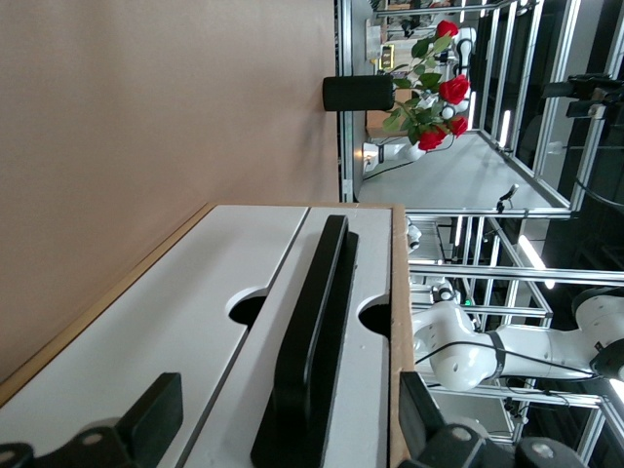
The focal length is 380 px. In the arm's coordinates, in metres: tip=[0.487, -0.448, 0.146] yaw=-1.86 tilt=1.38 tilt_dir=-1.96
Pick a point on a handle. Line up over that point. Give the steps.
Handle: at (313, 340)
Where the gripper would land: (8, 354)
Error right in the picture ≈ 0.008 m
Error up in the picture ≈ 0.016 m
Picture right, in the arm's axes = (cos(yaw), sin(yaw)) = (cos(-1.86), sin(-1.86)) = (-0.285, -0.958)
Picture up, in the arm's axes = (-sin(yaw), cos(yaw)) = (0.958, -0.285)
Move = error right × picture right + error up × picture up = 0.008 × (-0.285, -0.958) + 0.016 × (0.958, -0.285) = (0.013, -0.012) m
Goal = tip + move = (0.487, -0.448) + (0.013, -0.012) = (0.500, -0.460) m
Distance to move = √(0.013² + (-0.012)²) = 0.018 m
Already lined up (within 0.02 m)? 0.018 < 0.02, so yes
